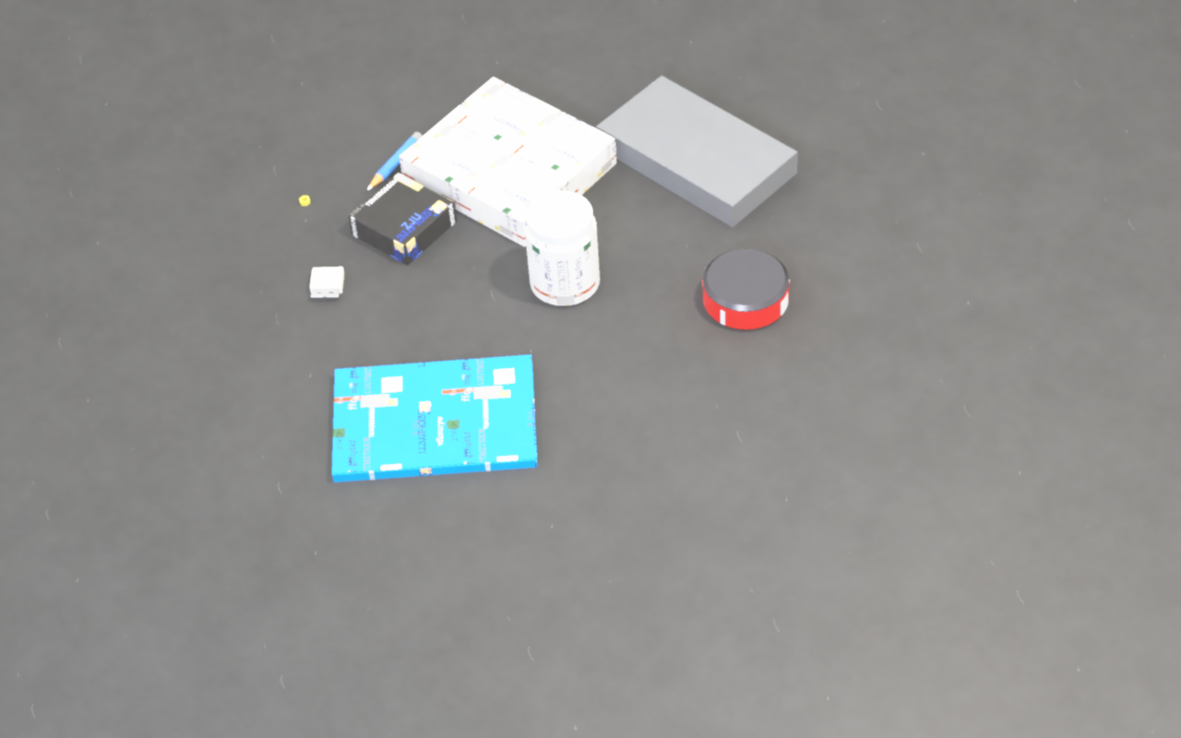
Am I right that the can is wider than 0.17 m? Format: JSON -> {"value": false}
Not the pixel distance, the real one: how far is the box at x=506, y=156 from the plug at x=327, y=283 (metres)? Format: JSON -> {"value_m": 0.24}
